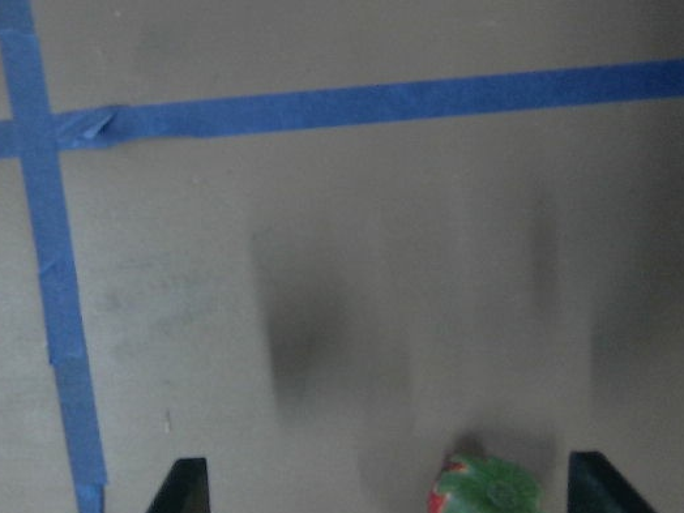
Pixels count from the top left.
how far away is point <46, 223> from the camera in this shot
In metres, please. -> About 0.164 m
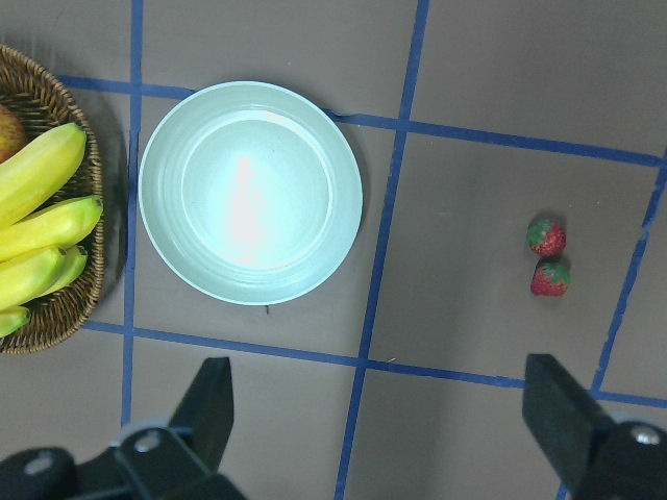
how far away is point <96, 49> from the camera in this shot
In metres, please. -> About 0.420 m
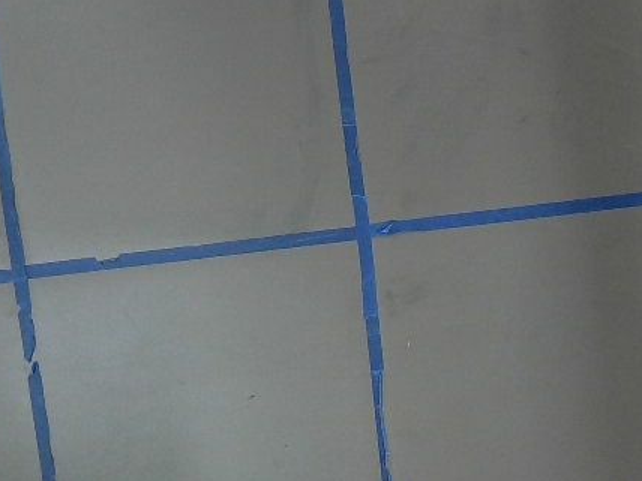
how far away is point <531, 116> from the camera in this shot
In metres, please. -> About 0.494 m
